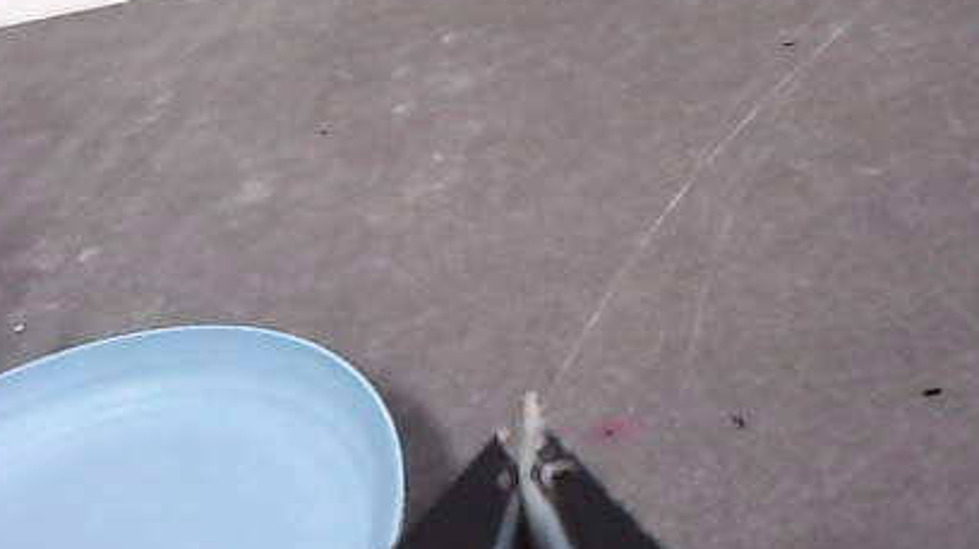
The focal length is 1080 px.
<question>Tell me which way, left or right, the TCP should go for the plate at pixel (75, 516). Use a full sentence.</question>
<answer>Relative to my fingers, the plate at pixel (75, 516) is on my left.</answer>
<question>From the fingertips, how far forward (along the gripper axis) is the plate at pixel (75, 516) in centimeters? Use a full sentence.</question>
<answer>The plate at pixel (75, 516) lies ahead of the gripper tips, along the gripper axis, by 15.6 cm.</answer>
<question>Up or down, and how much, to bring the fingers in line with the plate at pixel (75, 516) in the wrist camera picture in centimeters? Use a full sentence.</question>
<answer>Viewed through the wrist-mounted camera, the plate at pixel (75, 516) is displaced vertically from the gripper's boresight by 11.7 cm down.</answer>
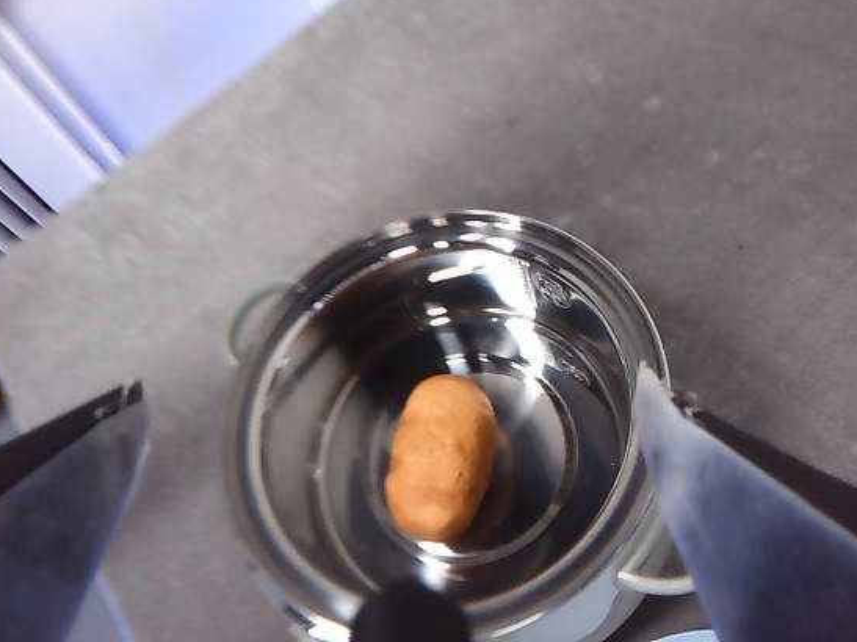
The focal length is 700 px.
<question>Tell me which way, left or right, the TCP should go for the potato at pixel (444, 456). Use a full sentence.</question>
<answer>Relative to my fingers, the potato at pixel (444, 456) is on my right.</answer>
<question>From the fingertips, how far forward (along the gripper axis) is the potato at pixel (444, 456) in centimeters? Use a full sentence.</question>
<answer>The potato at pixel (444, 456) lies ahead of the gripper tips, along the gripper axis, by 19.8 cm.</answer>
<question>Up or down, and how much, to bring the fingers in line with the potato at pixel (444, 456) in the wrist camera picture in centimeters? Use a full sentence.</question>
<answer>Viewed through the wrist-mounted camera, the potato at pixel (444, 456) is displaced vertically from the gripper's boresight by 15.9 cm down.</answer>
